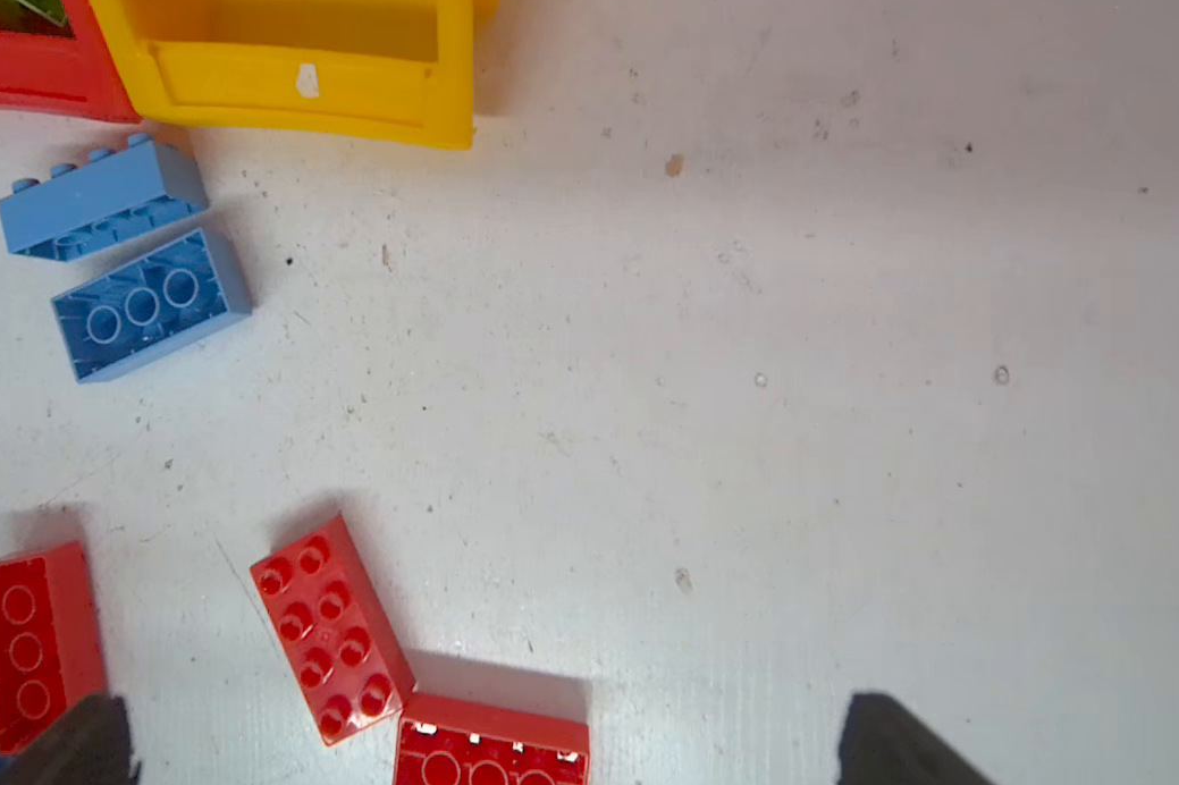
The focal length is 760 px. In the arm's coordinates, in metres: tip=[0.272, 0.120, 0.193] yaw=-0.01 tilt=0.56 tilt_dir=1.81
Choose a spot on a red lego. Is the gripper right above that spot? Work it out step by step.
Red lego: at (491, 774)
Going straight down, the gripper lands at: (548, 492)
Offset right in the image ~ -0.018 m
Offset up in the image ~ -0.084 m
Image right, in the arm's axes = (cos(yaw), sin(yaw)) = (cos(-0.01), sin(-0.01)) = (1.000, -0.010)
Image up, in the arm's axes = (-sin(yaw), cos(yaw)) = (0.010, 1.000)
Move = offset right * image right + offset up * image up = -0.018 * (1.000, -0.010) + (-0.084) * (0.010, 1.000) = (-0.019, -0.084) m
Target = tip + move = (0.272, 0.120) + (-0.019, -0.084) = (0.253, 0.036) m
Distance to move = sqrt((-0.019)**2 + (-0.084)**2) = 0.086 m
Lined up (within 0.02 m)? 0.086 >= 0.02, so no
